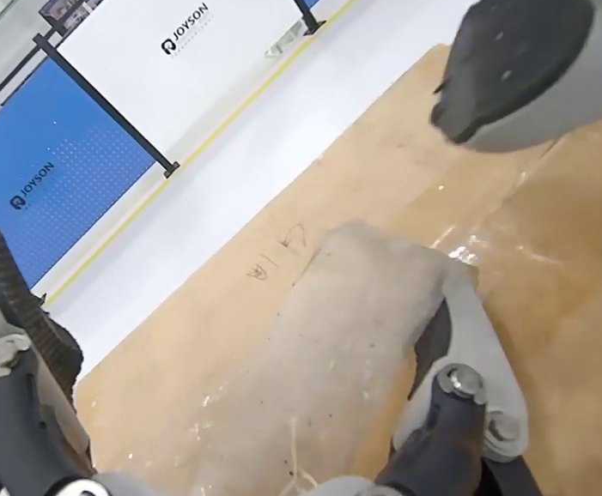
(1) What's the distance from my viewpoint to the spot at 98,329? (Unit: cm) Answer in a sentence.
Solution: It's roughly 205 cm from the lens.
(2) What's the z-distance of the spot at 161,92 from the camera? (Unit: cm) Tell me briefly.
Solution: Somewhere near 272 cm.
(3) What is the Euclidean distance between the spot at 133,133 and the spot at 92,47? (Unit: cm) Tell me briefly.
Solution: Somewhere around 60 cm.
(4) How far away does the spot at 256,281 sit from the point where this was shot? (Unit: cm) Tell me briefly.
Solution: Roughly 21 cm from the viewpoint.
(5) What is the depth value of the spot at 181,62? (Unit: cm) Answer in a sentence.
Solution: It's about 271 cm away.
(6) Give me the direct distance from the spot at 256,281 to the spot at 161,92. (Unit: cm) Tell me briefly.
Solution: roughly 290 cm
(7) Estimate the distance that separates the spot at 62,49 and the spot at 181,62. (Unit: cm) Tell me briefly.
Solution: Roughly 77 cm in a straight line.
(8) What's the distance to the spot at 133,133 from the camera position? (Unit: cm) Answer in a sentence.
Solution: The camera is 273 cm from the spot at 133,133.
